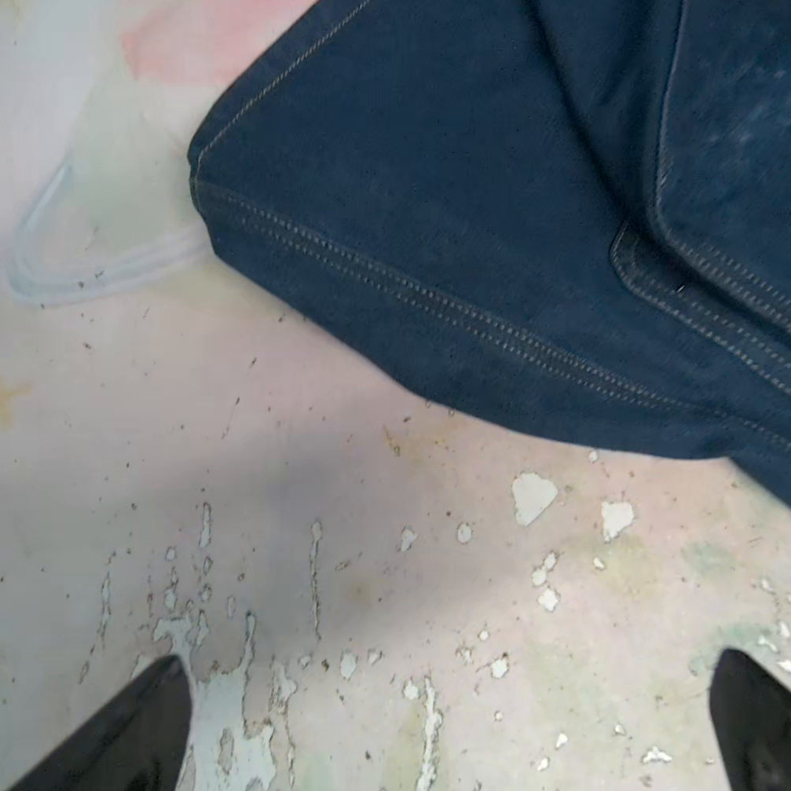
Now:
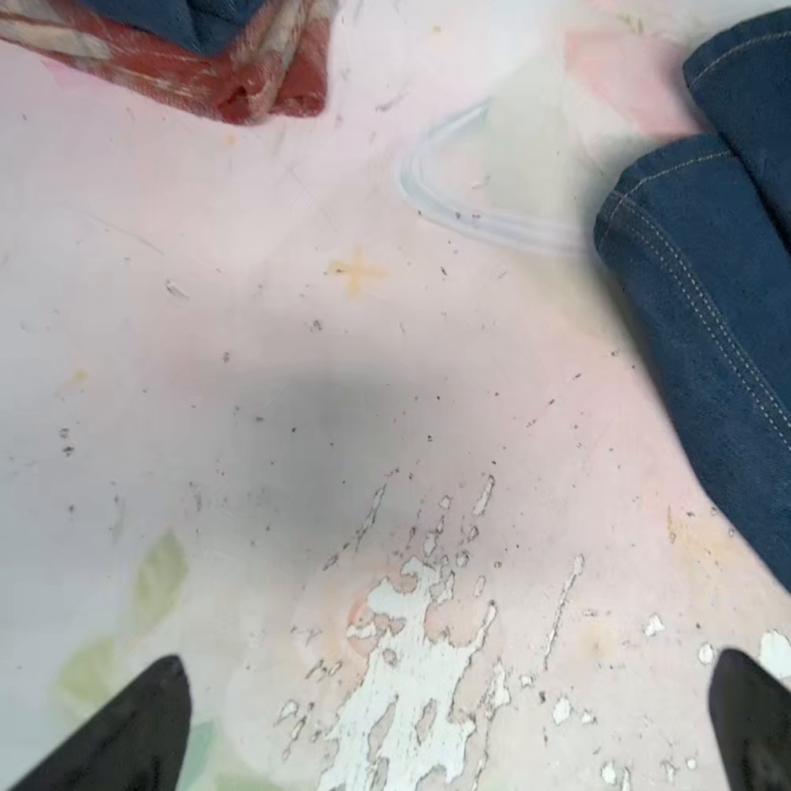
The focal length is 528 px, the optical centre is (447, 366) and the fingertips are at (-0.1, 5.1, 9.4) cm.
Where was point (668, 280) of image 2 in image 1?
[258, 237]
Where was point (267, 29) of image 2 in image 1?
out of view
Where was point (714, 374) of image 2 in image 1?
[339, 294]
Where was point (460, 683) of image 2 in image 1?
[245, 700]
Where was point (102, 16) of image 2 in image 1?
out of view
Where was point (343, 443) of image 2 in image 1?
[53, 561]
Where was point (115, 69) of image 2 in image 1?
out of view
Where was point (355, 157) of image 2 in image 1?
out of view
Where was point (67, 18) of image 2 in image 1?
out of view
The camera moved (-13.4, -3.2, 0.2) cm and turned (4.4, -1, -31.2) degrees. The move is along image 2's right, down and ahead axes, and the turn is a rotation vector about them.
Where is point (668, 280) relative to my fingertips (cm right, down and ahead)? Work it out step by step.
In image 1: (258, 237)
Lens distortion: small
Corrected for the turn = (258, 237) rotated by (-4.4, 1, 31.2) degrees = (353, 204)
Parallax in x = 353 - 668 = -315 px
Pixels from centre = 353 - 447 = -94 px
Depth = (focal length * move right - pixels from centre * move ahead) / parallax = (528 * (-13.4) - (-94) * 0.2) / (-315) = (-7075.2 - (-18.8)) / (-315) = -7056.4 / (-315) = 22.4 cm
Right of the camera ~ 9.4 cm
Down from the camera ~ -3.4 cm
From the fingertips = (right, down, depth) - fingertips = (9.4, -3.4, 22.4) - (-0.1, 5.1, 9.4) = (9.5, -8.5, 13.0) cm
Between the fingers? no
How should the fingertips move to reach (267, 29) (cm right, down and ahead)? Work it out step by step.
In image 1: out of view, so can't triangulate
Depth ~ 23.6 cm
Right of the camera ~ -8.0 cm
Down from the camera ~ -14.1 cm
From the fingertips = (right, down, depth) - fingertips = (-8.0, -14.1, 23.6) - (-0.1, 5.1, 9.4) = (-7.9, -19.2, 14.2) cm
Between the fingers? no
